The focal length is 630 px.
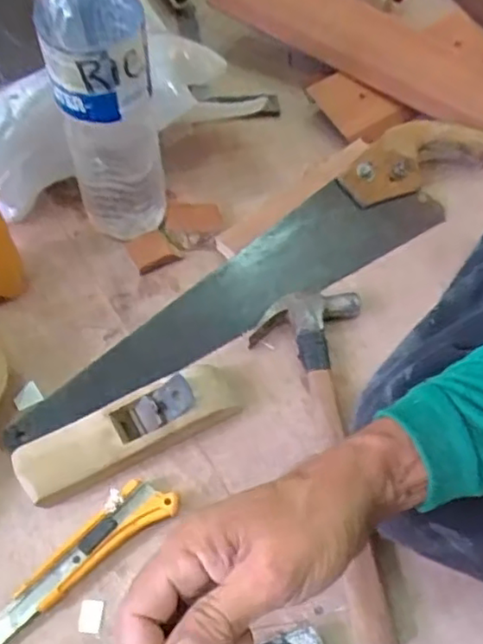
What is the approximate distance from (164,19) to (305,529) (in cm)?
69.1

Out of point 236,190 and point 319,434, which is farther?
point 236,190

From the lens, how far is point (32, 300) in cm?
58.5

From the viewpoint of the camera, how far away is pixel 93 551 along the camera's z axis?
459 millimetres

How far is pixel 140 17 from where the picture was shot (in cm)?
52.3

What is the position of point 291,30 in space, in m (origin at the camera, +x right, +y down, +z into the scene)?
(0.055, -0.308, 0.716)

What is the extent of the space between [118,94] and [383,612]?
1.382 ft

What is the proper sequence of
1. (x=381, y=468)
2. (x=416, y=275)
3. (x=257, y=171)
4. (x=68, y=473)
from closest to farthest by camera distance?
(x=381, y=468) < (x=68, y=473) < (x=416, y=275) < (x=257, y=171)

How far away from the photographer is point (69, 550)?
460 millimetres

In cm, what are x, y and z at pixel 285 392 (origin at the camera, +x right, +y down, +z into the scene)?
(3.9, 6.3, 55.6)

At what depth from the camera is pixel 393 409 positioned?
0.354 meters

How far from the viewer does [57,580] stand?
44.9cm

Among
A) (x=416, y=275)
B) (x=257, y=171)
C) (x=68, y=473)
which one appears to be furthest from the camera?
(x=257, y=171)

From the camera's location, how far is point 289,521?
300mm

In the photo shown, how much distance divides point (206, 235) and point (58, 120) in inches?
6.40

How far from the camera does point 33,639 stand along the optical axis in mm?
437

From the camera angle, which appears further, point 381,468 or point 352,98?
point 352,98

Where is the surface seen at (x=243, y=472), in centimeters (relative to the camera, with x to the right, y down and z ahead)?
(0.1, 12.4, 50.9)

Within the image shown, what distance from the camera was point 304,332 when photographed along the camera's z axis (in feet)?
1.861

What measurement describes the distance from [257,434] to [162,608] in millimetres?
248

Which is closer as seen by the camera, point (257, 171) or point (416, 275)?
point (416, 275)

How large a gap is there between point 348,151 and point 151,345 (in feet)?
0.988

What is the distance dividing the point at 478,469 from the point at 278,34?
54.2cm
